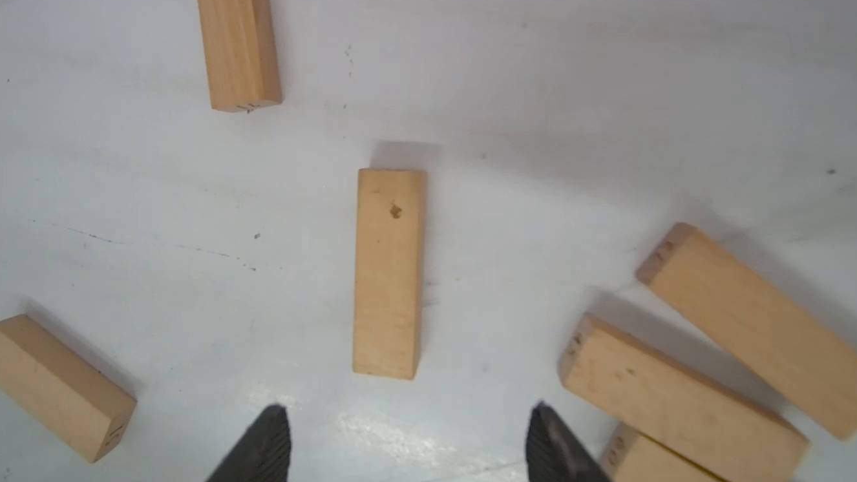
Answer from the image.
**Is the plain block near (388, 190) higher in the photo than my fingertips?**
Yes.

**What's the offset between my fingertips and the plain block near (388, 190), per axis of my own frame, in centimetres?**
I'd say 0.5 centimeters to the left, 1.1 centimeters up and 8.3 centimeters forward.

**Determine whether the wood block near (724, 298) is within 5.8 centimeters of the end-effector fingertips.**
No.

